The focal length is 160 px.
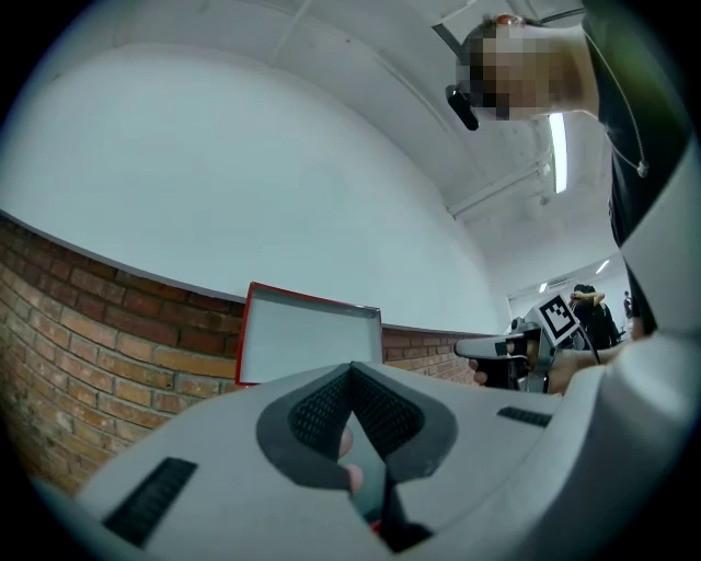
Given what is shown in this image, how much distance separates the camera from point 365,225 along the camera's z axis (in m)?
0.616

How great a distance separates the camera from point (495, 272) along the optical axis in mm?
2552

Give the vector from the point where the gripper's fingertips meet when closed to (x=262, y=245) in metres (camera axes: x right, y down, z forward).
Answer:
(-0.215, -0.134, 0.246)

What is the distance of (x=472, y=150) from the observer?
1.306 m

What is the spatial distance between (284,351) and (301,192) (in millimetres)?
453

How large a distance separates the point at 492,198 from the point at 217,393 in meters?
2.607

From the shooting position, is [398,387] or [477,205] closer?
[398,387]

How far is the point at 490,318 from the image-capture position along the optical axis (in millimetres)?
1764

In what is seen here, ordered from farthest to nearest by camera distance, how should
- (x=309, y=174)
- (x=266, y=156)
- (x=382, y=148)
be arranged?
(x=382, y=148) → (x=309, y=174) → (x=266, y=156)

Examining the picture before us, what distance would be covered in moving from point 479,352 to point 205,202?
1.945 feet

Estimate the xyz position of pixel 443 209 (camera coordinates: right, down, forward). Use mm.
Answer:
(987, -758, 1558)

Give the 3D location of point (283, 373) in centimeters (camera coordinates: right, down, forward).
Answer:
(-13.8, 18.9, 29.7)

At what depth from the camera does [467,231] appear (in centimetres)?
218.4

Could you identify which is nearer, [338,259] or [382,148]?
[338,259]

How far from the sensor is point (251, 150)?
39.4 cm

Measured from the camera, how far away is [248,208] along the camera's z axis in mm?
354

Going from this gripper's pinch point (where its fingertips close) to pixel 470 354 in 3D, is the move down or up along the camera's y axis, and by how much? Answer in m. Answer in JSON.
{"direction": "down", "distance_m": 0.048}

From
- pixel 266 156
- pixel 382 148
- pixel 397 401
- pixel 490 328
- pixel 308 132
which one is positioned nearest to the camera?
pixel 397 401

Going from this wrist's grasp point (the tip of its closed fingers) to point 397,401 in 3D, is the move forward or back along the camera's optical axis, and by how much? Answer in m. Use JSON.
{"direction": "back", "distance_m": 0.044}

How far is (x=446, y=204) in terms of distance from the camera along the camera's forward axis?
5.735 feet

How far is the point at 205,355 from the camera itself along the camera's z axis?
0.315 m

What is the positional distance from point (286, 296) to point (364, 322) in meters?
0.231

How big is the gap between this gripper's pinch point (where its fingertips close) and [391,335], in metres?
0.672

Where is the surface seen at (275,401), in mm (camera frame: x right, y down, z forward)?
(-34, 54, 60)

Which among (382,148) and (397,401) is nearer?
(397,401)

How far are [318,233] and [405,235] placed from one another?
0.513 m

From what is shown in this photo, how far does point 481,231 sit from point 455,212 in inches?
51.12
